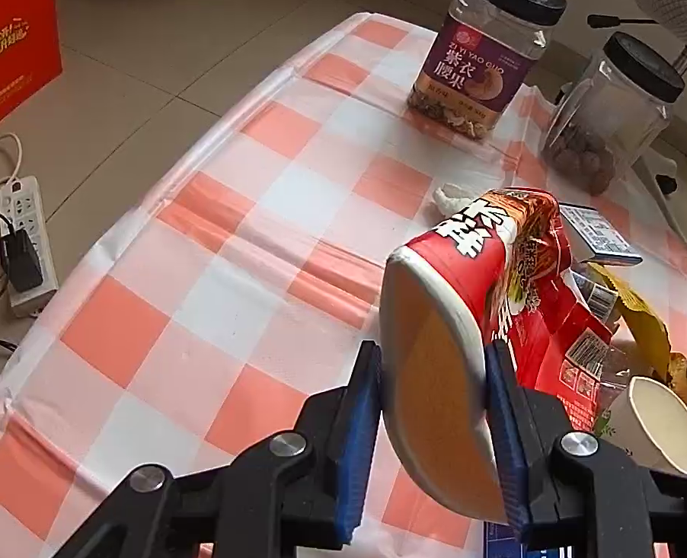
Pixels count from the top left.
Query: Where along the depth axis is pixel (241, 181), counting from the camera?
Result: 0.359m
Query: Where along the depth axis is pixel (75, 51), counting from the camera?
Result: 0.783m
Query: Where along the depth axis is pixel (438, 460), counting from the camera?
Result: 0.114m
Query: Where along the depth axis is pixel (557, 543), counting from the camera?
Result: 0.061m
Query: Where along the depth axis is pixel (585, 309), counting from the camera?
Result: 0.172m
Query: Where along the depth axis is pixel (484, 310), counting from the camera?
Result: 0.110m
